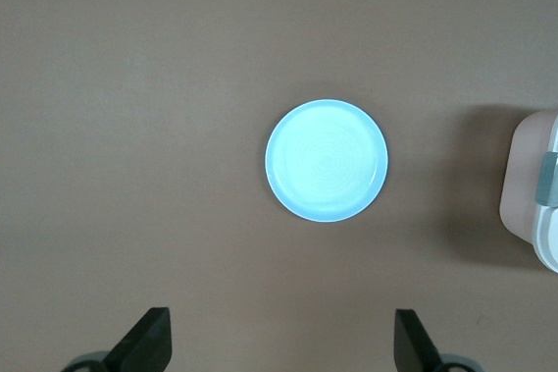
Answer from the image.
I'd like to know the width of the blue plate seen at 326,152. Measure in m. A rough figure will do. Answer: roughly 0.19 m
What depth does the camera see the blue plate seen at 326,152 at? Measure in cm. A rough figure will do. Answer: roughly 59 cm
